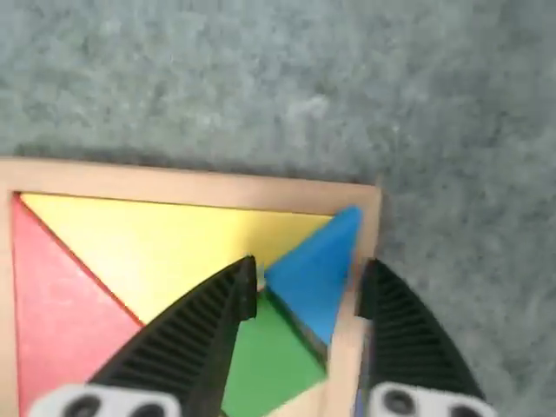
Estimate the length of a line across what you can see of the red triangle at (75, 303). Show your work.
Real span: about 3.4 cm
Endpoints: (16, 306), (117, 302)
Span in the image = sqrt((117 - 16)^2 + (306 - 302)^2) = 101 px
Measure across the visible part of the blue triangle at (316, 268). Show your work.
Real span: about 2.2 cm
Endpoints: (279, 259), (347, 277)
Span in the image = sqrt((347 - 279)^2 + (277 - 259)^2) = 70 px
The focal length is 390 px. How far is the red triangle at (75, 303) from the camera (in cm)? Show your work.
Distance = focal length * real span / span in the image = 390 * 3.4 / 101 = 13.1 cm
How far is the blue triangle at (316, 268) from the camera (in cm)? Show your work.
Distance = focal length * real span / span in the image = 390 * 2.2 / 70 = 12.3 cm
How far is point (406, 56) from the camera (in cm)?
12.3
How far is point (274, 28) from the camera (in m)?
0.12
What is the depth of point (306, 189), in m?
0.12
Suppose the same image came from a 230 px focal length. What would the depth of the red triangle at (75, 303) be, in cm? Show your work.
Distance = focal length * real span / span in the image = 230 * 3.4 / 101 = 7.7 cm
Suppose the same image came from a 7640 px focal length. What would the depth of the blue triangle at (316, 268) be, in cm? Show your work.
Distance = focal length * real span / span in the image = 7640 * 2.2 / 70 = 240.1 cm
